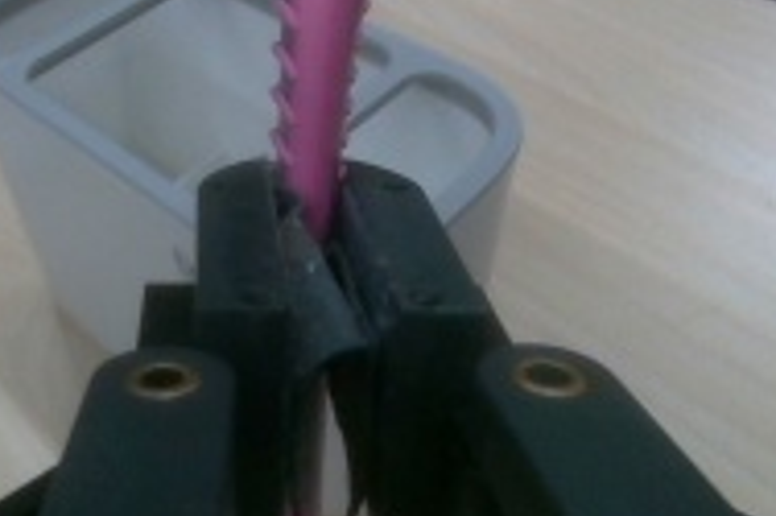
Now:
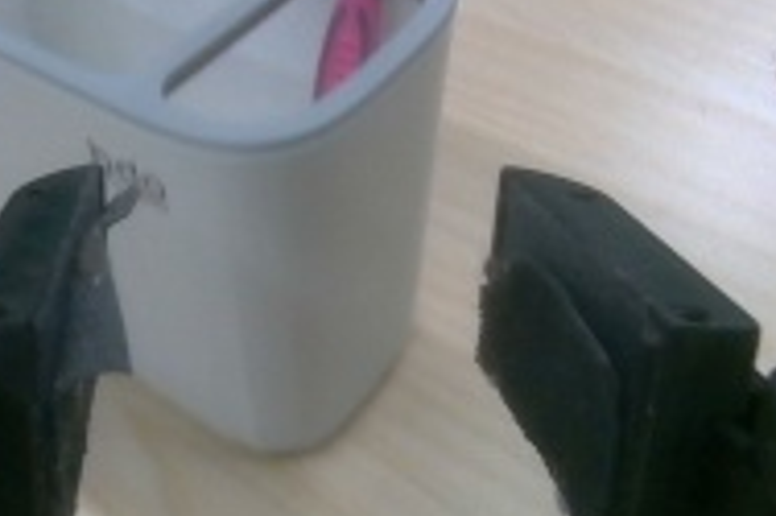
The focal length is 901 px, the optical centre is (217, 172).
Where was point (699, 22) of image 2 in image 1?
out of view
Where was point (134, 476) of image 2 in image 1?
out of view
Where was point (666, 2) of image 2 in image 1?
[745, 86]
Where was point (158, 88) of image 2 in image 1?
hidden
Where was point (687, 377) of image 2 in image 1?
on the gripper
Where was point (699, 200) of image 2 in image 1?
[755, 301]
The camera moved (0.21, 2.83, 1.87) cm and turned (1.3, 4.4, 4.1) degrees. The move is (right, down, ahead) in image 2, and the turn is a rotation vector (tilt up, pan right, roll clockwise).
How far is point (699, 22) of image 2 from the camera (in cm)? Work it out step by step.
In image 1: out of view, so can't triangulate
Depth ≈ 35.3 cm
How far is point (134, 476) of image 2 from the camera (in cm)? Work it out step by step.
In image 1: out of view, so can't triangulate
Depth ≈ 23.3 cm
